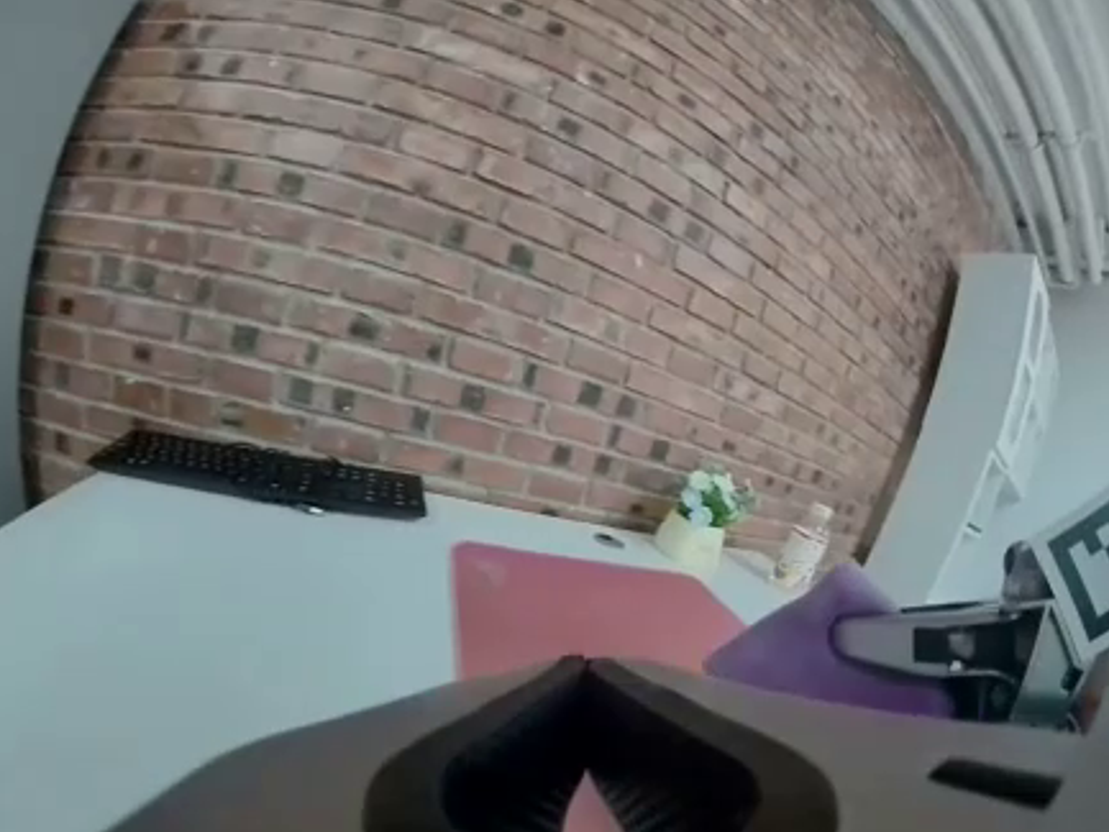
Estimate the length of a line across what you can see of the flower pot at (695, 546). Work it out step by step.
Actual span ≈ 12.5 cm
Edge pixels: (657, 531), (719, 555)
Apparent span = √((719 - 657)² + (555 - 531)²) = 66 px
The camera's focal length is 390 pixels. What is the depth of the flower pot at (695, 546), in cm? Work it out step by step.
Depth = focal length × actual span / apparent span = 390 × 12.5 / 66 = 73.9 cm
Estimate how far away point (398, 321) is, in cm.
52.2
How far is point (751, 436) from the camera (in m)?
0.845
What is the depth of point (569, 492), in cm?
72.0
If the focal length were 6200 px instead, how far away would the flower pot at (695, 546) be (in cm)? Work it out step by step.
Depth = focal length × actual span / apparent span = 6200 × 12.5 / 66 = 1174.2 cm
